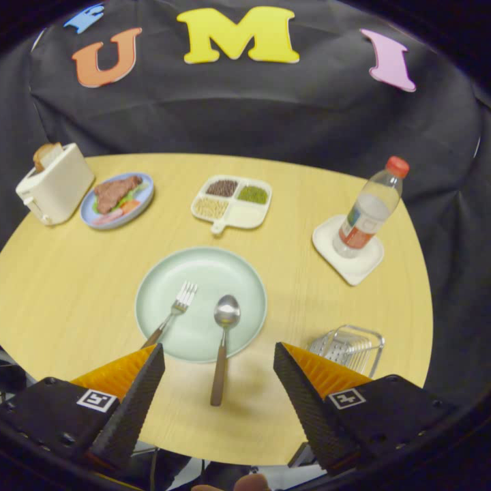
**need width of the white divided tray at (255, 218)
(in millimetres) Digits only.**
162

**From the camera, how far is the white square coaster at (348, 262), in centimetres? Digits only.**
36.6

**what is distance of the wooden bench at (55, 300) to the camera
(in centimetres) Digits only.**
32.8

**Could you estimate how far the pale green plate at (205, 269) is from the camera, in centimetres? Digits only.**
36.8

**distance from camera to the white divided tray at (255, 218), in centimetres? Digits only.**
43.6

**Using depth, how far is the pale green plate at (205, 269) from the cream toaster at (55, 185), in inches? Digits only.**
16.3

